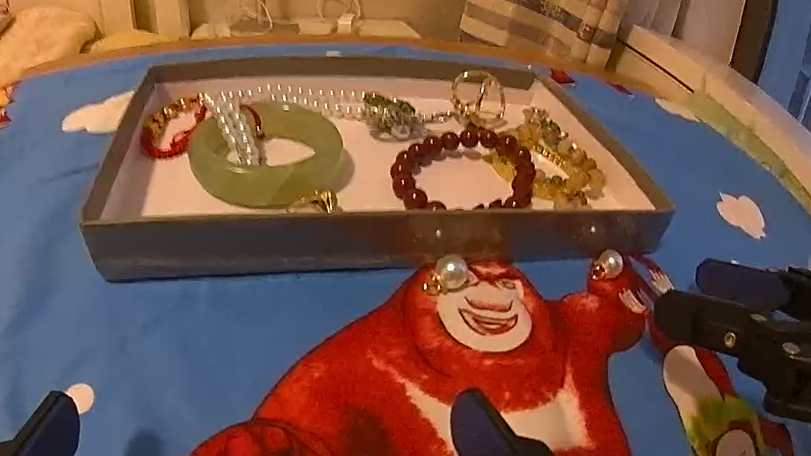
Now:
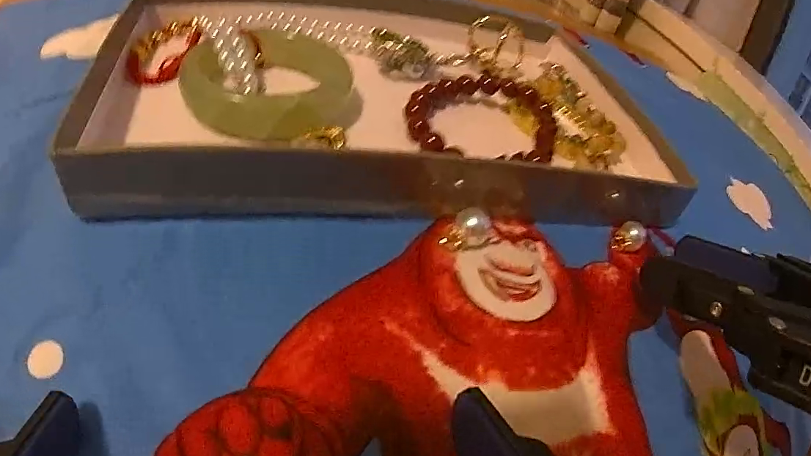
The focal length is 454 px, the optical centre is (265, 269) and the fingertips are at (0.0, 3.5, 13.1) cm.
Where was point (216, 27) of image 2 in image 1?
[219, 103]
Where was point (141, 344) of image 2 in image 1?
[161, 385]
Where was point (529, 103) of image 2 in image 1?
[508, 152]
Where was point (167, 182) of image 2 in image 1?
[181, 246]
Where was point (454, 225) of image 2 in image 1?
[434, 272]
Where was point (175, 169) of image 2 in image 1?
[188, 236]
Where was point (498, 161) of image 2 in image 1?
[477, 210]
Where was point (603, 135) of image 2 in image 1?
[582, 172]
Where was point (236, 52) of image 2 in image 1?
[238, 126]
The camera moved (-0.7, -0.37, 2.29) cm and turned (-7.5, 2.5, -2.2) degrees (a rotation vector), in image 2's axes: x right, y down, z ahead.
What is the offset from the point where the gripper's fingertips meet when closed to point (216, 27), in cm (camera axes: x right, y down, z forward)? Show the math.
In image 1: (219, 103)
Lens distortion: too large to triangulate
Depth ≈ 19.5 cm
Right of the camera ≈ -2.3 cm
Down from the camera ≈ -11.6 cm
From the fingertips = (right, down, depth) - fingertips = (-2.3, -11.6, 19.5) - (0.0, 3.5, 13.1) = (-2.3, -15.1, 6.4) cm
Would the fingertips close on that exact spot? no
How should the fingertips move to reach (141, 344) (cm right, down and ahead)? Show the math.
In image 1: (161, 385)
Lens distortion: small
With the camera's turn undone = (161, 385) rotated by (7.5, -2.5, 2.2) degrees = (139, 320)
Disparity in y = 320 - 344 = -24 px
Pixels from centre = 320 - 269 = 51 px
Depth = (focal length × move down - pixels from centre × move ahead) / disparity = (454 × (-0.37) - 51 × 2.29) / (-24) = (-167.98 - 116.79) / (-24) = -284.77 / (-24) = 11.9 cm
Right of the camera ≈ -3.4 cm
Down from the camera ≈ 2.1 cm
From the fingertips = (right, down, depth) - fingertips = (-3.4, 2.1, 11.9) - (0.0, 3.5, 13.1) = (-3.4, -1.4, -1.2) cm
Would the fingertips close on that exact spot? maybe
